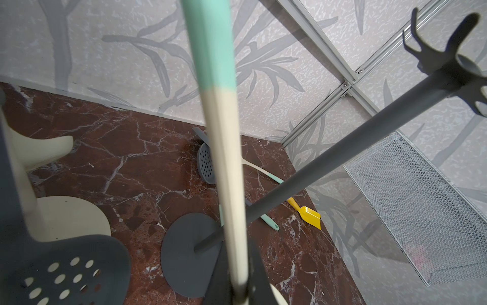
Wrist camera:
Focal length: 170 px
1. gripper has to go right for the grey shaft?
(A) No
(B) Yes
B
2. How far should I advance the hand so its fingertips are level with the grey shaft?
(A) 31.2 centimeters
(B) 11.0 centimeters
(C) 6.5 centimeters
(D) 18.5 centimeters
C
